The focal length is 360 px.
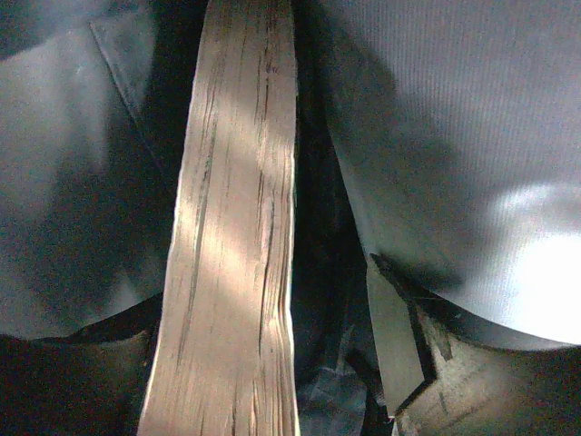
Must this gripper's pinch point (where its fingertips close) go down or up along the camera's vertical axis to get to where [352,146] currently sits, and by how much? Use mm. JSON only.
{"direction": "up", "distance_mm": 43}

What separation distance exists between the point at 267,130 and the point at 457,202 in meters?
0.056

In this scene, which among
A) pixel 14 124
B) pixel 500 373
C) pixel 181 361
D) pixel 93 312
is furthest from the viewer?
pixel 93 312

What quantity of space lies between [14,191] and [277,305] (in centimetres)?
9.1

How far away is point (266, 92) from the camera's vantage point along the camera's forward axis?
96 millimetres

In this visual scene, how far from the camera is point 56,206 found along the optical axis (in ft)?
0.394

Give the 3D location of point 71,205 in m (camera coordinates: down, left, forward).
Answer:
(-0.005, 0.080, 0.125)

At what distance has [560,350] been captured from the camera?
1.66 inches

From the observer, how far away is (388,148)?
0.104m

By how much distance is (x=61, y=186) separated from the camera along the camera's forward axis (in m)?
0.121

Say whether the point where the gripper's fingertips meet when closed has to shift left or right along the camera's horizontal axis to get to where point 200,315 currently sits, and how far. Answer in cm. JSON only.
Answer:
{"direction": "left", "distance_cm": 2.2}

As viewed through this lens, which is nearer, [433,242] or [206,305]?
[206,305]

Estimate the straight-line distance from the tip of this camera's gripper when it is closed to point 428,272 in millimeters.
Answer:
54

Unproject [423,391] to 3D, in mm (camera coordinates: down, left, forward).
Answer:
(39, -29, 80)

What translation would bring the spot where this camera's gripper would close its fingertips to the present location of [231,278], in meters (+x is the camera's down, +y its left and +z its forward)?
(-0.005, 0.015, -0.068)

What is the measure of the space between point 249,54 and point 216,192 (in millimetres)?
51

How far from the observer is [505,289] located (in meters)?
0.106

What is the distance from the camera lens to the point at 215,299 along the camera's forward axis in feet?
0.261

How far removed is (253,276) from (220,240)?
0.012 metres

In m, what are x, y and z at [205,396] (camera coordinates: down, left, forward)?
(0.037, 0.019, 0.073)

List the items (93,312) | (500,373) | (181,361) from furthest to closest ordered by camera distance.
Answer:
(93,312) → (181,361) → (500,373)

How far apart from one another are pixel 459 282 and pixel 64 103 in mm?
143

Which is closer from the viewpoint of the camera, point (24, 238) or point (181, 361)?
point (181, 361)

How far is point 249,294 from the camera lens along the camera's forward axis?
8.1 cm

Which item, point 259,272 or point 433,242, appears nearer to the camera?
point 259,272

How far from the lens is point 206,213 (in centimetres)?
8.5
